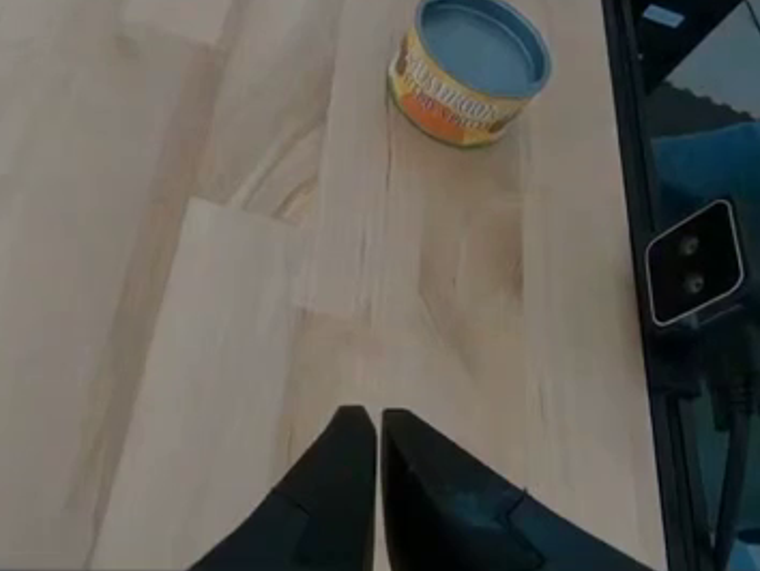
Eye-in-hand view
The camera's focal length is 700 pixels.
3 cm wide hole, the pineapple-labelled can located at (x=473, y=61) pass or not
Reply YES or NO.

NO.

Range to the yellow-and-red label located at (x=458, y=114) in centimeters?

29.9 cm.

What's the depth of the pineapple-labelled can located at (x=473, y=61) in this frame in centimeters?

29.8 cm.

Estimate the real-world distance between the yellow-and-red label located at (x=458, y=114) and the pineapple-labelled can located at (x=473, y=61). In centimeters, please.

2.4 cm.

